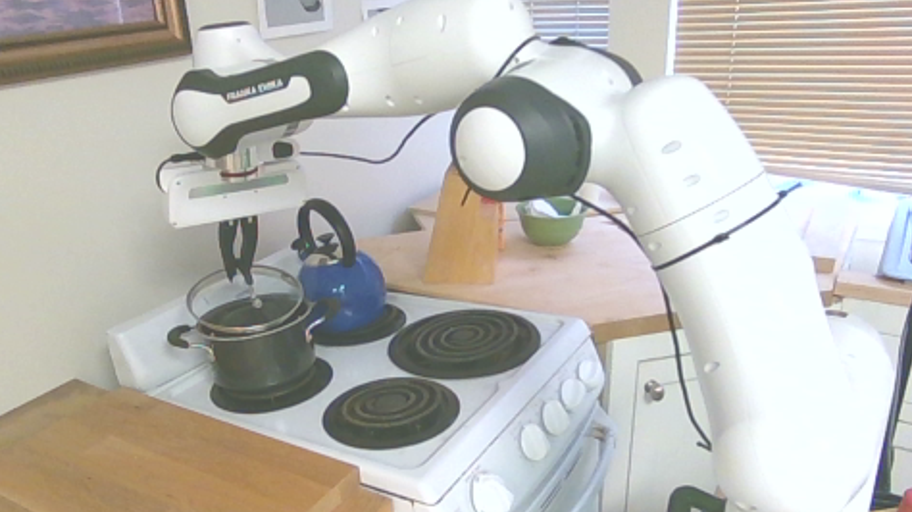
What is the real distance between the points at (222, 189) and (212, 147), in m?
0.178
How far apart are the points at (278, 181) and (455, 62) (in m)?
0.440
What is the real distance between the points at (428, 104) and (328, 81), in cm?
10.0
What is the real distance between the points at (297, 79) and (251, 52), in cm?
18.9
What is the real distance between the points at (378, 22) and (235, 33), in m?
0.259
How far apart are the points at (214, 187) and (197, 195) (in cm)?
2.5
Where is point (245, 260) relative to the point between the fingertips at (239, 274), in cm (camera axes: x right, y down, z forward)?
1.1, -1.8, -1.7
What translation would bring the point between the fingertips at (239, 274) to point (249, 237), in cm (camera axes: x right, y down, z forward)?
1.9, -5.0, -3.1
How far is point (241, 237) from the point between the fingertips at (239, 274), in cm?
6.3
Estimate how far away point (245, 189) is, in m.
1.047
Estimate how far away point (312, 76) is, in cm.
74.9
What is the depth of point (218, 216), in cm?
104.5
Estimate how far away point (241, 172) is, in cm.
101.8
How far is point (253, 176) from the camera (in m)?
1.043
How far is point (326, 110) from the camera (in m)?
0.764
